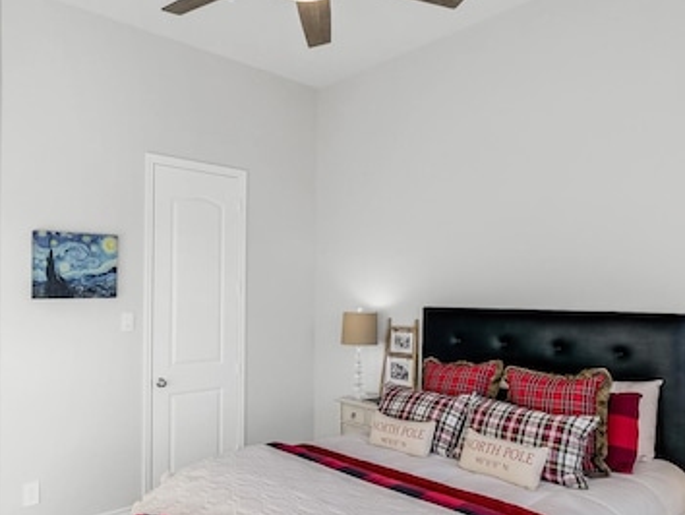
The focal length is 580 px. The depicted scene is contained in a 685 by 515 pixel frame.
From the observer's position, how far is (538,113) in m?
3.36

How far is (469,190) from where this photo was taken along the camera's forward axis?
365cm

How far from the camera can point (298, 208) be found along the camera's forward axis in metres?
4.48

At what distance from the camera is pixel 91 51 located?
3327mm

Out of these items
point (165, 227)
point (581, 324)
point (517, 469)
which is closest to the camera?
point (517, 469)

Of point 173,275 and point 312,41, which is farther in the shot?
point 173,275

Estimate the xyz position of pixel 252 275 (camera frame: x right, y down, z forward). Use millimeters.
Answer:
(-661, 144, 4126)

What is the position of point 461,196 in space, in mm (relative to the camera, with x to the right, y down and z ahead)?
(722, -363, 3689)

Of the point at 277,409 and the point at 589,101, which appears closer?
the point at 589,101

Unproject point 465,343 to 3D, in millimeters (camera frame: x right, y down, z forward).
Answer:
(706, 515, 3410)

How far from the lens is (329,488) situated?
205cm

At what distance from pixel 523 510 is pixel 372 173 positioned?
8.89 ft

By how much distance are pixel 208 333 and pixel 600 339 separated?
235 cm

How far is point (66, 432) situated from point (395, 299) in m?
2.24

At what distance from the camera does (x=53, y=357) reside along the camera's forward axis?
10.1 feet

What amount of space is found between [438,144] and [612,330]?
1.59m

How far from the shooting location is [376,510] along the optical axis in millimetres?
1862

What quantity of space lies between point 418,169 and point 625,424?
2.04m

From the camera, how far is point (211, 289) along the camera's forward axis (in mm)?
3849

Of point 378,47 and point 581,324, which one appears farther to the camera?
point 378,47

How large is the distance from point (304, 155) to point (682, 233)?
2.63 metres

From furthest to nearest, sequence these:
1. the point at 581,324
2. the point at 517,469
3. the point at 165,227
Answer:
the point at 165,227
the point at 581,324
the point at 517,469

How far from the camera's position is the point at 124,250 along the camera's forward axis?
134 inches
